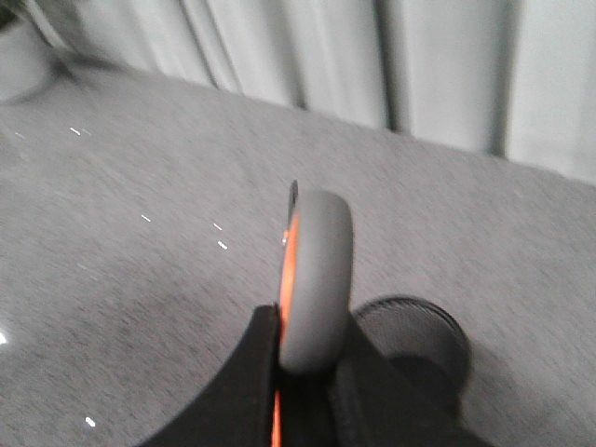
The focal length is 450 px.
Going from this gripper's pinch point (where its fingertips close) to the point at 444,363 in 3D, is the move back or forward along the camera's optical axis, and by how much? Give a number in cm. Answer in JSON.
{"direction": "forward", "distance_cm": 19.7}

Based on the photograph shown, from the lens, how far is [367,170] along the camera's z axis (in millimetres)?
562

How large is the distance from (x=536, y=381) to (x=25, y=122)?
0.91m

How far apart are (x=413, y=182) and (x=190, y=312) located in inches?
11.32

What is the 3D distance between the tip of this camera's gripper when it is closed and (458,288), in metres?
0.35

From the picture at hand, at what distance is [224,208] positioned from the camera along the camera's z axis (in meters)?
0.58

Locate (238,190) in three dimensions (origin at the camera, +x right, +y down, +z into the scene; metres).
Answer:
(-0.082, -0.030, 0.592)

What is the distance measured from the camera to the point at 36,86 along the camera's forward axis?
0.92 metres

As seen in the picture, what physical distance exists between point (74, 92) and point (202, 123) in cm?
35.4

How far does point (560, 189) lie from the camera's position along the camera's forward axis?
0.48 metres

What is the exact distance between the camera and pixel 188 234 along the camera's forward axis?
1.836ft

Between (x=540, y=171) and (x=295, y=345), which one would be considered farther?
(x=540, y=171)

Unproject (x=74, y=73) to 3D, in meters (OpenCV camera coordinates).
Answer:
(-0.476, -0.294, 0.962)

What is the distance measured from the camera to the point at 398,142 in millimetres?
584

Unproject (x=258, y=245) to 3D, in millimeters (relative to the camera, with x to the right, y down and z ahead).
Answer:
(-50, 36, 523)

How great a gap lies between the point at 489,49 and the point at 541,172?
143mm

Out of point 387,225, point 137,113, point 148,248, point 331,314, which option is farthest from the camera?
point 137,113

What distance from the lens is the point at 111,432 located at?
41.3 centimetres

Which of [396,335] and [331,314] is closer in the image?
[331,314]

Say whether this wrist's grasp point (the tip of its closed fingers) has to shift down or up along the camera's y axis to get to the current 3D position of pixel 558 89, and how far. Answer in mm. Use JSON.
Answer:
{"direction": "up", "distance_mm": 151}

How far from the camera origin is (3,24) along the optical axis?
849mm

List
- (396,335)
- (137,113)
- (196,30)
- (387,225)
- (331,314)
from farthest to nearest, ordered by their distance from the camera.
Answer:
(137,113)
(196,30)
(387,225)
(396,335)
(331,314)

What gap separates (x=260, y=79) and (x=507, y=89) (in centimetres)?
36.6

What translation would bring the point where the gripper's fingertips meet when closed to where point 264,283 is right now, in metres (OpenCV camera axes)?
(-0.040, 0.042, 0.367)

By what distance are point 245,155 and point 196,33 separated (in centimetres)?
24.8

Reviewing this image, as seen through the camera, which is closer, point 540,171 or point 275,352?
point 275,352

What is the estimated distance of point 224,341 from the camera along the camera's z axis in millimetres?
448
